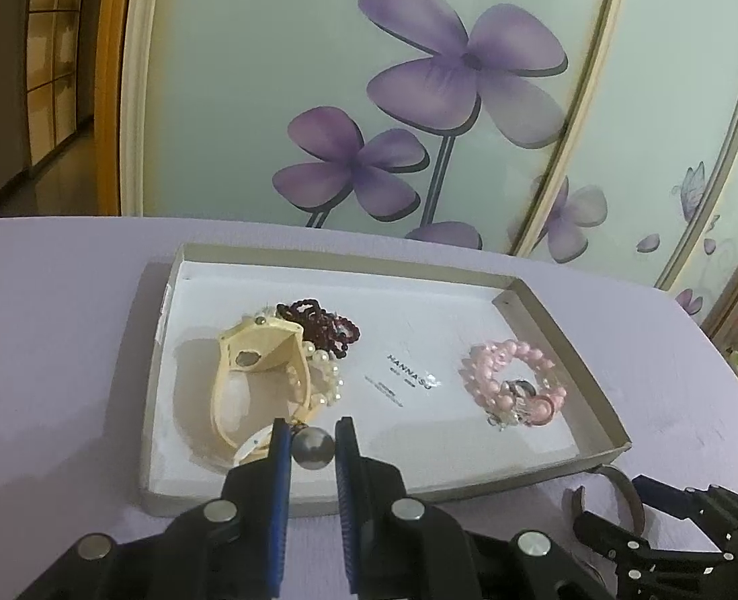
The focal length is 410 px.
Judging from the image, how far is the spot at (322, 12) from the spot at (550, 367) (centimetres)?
Approx. 57.4 centimetres.
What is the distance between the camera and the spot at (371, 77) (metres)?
Approx. 0.608 metres.
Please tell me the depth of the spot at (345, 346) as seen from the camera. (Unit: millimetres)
Approx. 263 millimetres.
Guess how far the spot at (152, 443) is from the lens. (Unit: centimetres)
Approx. 16.6 centimetres.
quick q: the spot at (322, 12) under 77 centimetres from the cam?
Yes.
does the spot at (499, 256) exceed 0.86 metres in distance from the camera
No.
